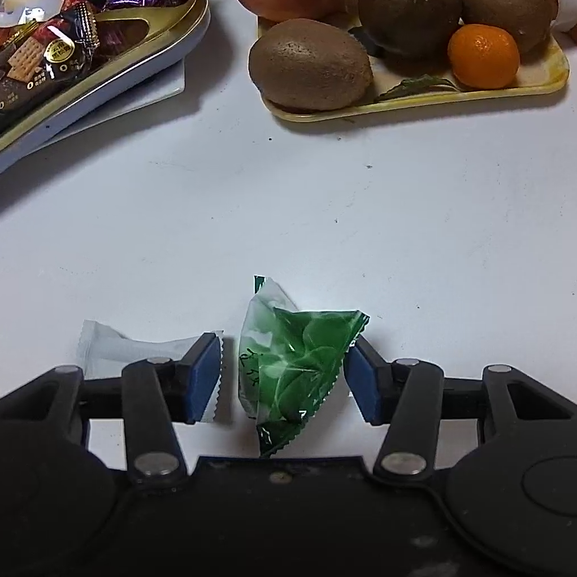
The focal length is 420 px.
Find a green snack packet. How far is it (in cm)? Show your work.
Pixel: (293, 361)
Edge pixels: (239, 345), (329, 393)
Apparent size = √((329 − 239)² + (393 − 345)²) = 102 px
Actual size ≈ 3.4 cm
Distance = focal length × actual size ÷ apparent size = 420 × 3.4 ÷ 102 = 14.0 cm
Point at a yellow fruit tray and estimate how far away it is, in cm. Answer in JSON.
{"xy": [550, 81], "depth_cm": 19.9}
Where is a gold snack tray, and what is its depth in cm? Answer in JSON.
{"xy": [160, 33], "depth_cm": 21.6}
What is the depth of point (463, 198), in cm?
19.4
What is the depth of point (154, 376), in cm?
8.6
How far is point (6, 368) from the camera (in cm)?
21.6
